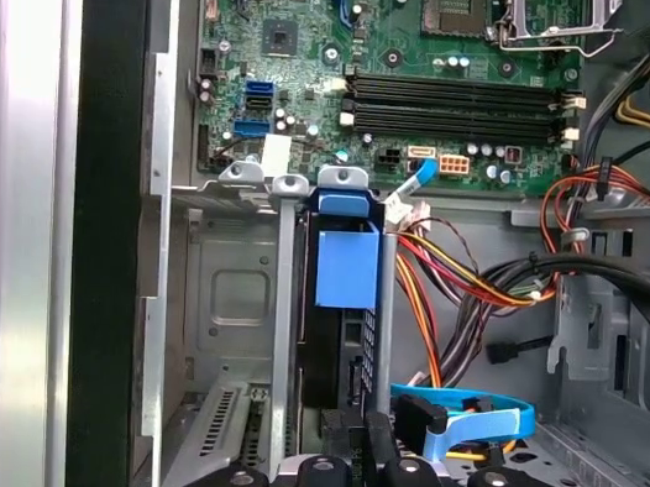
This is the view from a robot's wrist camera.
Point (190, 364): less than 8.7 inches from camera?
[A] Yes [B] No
B
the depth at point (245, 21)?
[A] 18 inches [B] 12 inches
B
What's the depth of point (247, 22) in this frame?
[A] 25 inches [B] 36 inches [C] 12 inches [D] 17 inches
C
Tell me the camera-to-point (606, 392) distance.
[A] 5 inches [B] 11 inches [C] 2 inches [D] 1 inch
B
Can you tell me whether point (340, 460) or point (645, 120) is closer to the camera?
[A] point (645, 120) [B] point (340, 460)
B
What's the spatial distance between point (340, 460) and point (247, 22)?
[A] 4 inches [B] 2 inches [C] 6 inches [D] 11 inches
D
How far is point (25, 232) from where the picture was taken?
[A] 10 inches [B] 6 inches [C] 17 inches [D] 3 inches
B
